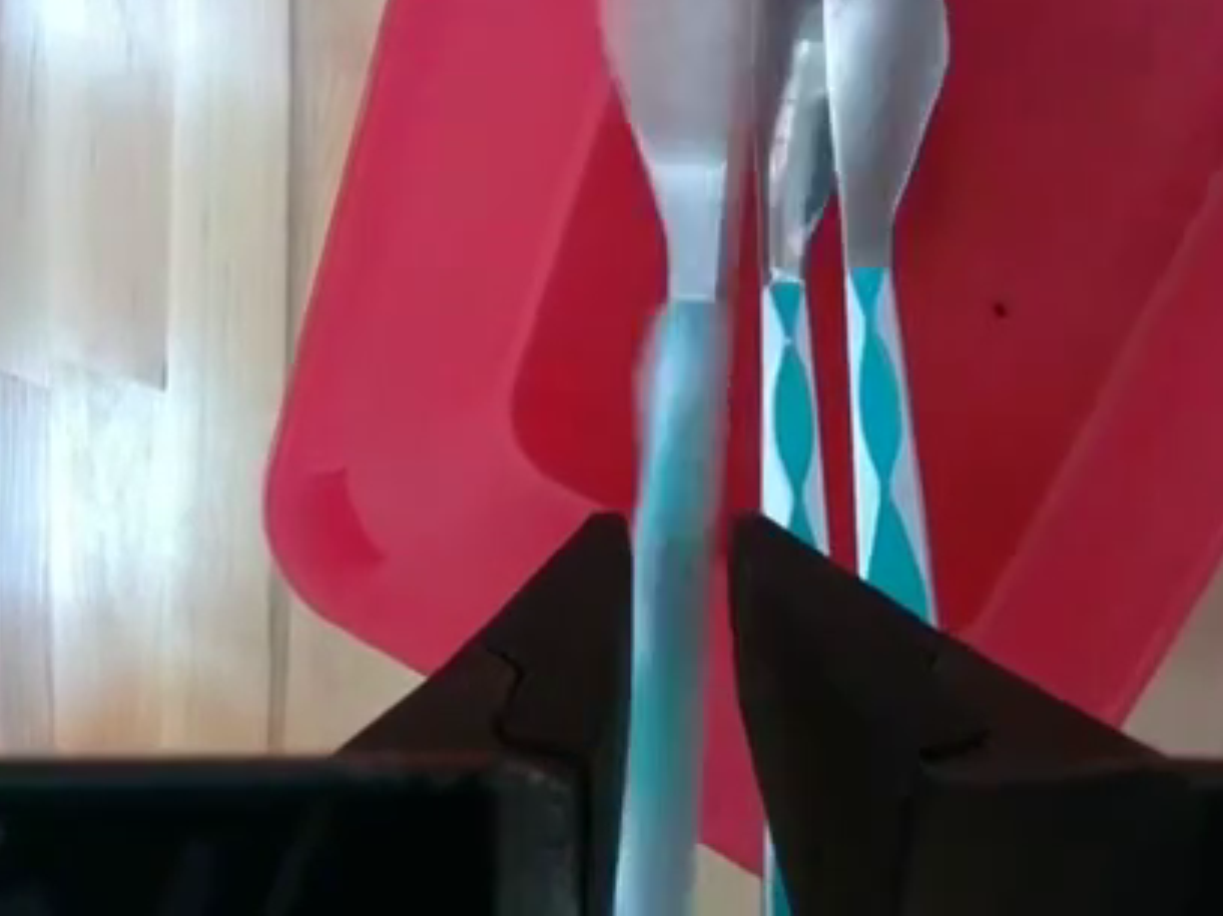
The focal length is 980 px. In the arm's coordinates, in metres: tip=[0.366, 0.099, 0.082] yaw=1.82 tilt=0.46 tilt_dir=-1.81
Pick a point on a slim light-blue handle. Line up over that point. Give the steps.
Slim light-blue handle: pixel (893, 539)
Spot straight below the gripper: (763, 480)
Error right in the image ≈ 0.019 m
Error up in the image ≈ -0.005 m
Image right, in the arm's axes = (cos(yaw), sin(yaw)) = (cos(1.82), sin(1.82)) = (-0.247, 0.969)
Image up, in the arm's axes = (-sin(yaw), cos(yaw)) = (-0.969, -0.247)
Move = error right · image right + error up · image up = 0.019 · (-0.247, 0.969) + (-0.005) · (-0.969, -0.247) = (0.000, 0.020) m
Target = tip + move = (0.366, 0.099) + (0.000, 0.020) = (0.366, 0.119) m
Distance to move = √(0.000² + 0.020²) = 0.02000 m
Lined up before the move (within 0.02 m)? 0.02000 ≥ 0.02, so no
